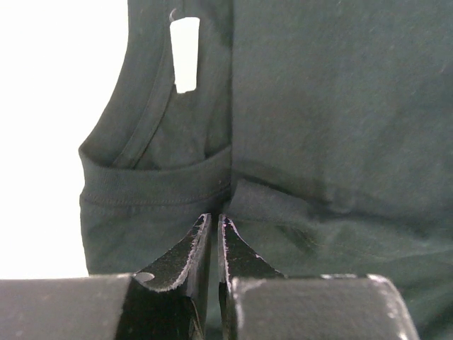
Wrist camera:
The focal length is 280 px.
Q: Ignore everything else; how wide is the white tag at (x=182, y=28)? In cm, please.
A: About 1.2 cm.
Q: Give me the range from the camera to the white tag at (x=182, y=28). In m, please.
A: About 0.130 m.
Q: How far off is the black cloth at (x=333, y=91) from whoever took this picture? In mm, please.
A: About 139 mm.
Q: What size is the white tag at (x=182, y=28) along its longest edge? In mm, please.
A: About 34 mm.
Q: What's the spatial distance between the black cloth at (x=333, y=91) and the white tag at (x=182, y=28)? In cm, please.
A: About 8.0 cm.
